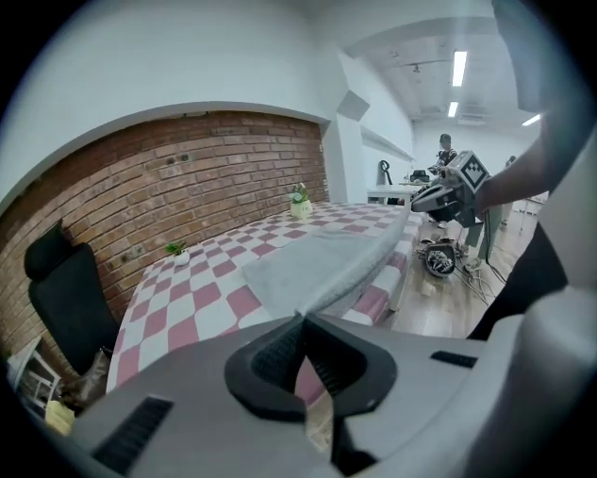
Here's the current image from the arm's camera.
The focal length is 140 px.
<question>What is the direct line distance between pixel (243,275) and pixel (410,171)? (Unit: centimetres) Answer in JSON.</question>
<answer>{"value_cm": 488.8}</answer>
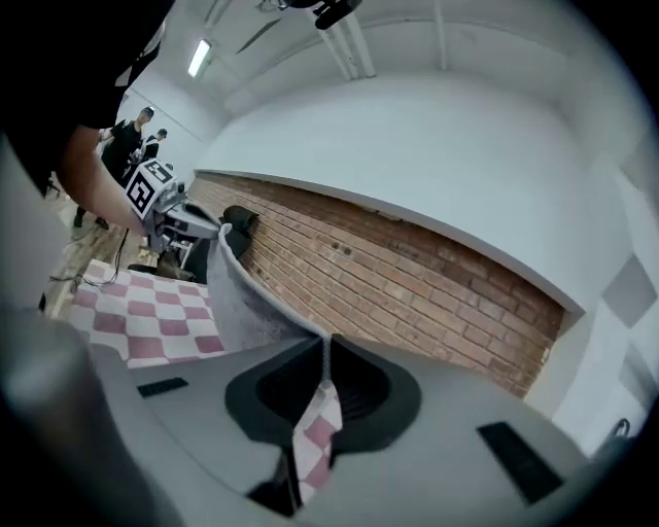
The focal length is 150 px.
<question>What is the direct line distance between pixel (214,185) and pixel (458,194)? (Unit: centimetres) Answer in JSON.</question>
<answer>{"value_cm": 269.7}</answer>
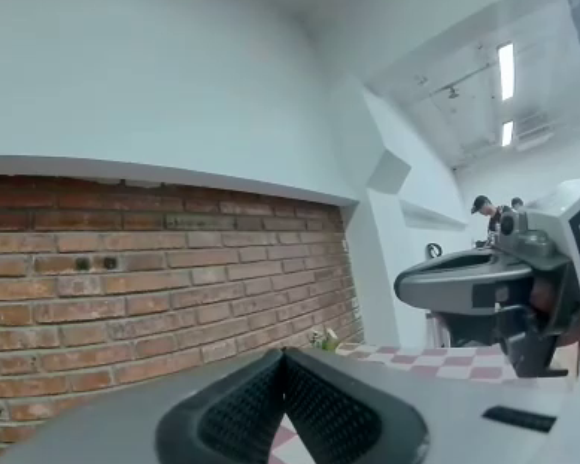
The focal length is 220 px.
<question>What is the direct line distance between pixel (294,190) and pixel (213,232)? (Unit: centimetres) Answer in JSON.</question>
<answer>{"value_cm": 35.0}</answer>
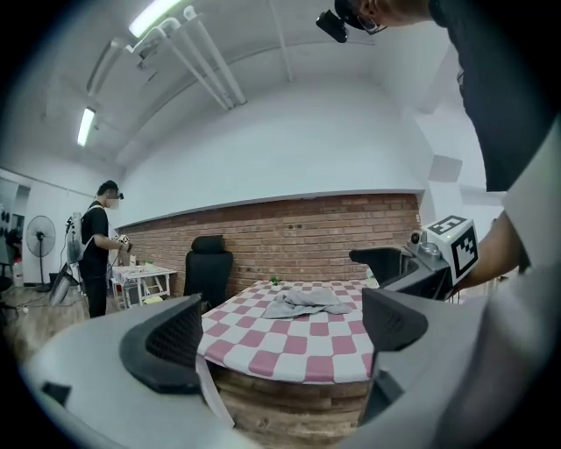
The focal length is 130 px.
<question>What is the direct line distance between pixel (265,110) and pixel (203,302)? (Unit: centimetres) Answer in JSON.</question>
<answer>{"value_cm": 193.4}</answer>
